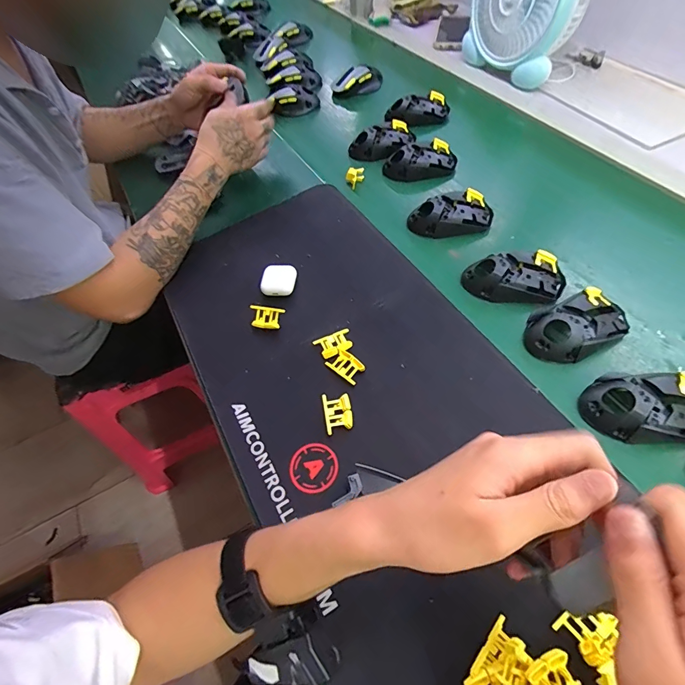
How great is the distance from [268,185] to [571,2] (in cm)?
60.3

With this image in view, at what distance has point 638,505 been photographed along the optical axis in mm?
182

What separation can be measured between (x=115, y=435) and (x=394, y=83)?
1.117 meters

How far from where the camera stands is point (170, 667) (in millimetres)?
278

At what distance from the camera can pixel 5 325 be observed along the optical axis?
21.00 inches

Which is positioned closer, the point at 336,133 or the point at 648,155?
the point at 648,155

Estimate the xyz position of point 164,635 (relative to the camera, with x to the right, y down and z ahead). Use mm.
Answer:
(-127, 209, 272)

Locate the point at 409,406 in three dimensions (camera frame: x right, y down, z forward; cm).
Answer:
(7.1, 6.8, 40.5)

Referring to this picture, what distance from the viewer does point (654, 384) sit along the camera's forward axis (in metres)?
0.368

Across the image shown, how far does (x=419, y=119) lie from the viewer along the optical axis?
0.711m

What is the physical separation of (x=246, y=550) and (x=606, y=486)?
0.222m

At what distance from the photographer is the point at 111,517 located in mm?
1123

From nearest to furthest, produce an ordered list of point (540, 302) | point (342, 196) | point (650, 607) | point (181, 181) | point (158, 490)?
point (650, 607), point (540, 302), point (181, 181), point (342, 196), point (158, 490)

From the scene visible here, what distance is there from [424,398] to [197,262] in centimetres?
38.5

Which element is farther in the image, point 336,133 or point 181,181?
point 336,133

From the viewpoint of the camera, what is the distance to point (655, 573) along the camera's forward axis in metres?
0.165

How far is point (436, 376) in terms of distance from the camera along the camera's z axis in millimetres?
416

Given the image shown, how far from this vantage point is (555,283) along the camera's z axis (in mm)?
465

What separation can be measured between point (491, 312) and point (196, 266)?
0.412 metres

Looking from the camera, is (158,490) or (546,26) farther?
(158,490)

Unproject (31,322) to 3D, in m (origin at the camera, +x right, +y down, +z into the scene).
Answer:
(-0.430, -0.028, 0.530)

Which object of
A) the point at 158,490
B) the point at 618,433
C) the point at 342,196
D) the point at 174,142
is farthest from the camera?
the point at 158,490

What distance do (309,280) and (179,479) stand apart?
3.030ft
